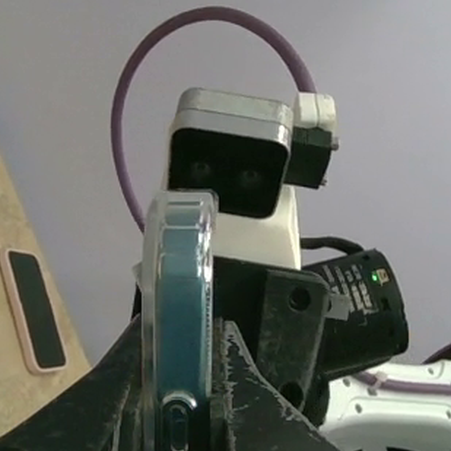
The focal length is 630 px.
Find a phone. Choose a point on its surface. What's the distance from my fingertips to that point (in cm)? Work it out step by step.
Where the fingertips would meet: at (185, 330), depth ≈ 14.8 cm
Phone: at (40, 337), depth ≈ 73.3 cm
Forward = object depth - fingertip depth = 73.3 - 14.8 = 58.5 cm
Right of the fingertips ≈ -20.3 cm
Down from the fingertips ≈ 10.5 cm
Distance = sqrt(forward^2 + right^2 + down^2) = sqrt(58.5^2 + (-20.3)^2 + 10.5^2) = 62.8 cm
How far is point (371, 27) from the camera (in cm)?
78.1
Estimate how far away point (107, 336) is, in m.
0.860
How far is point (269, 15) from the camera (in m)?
0.796
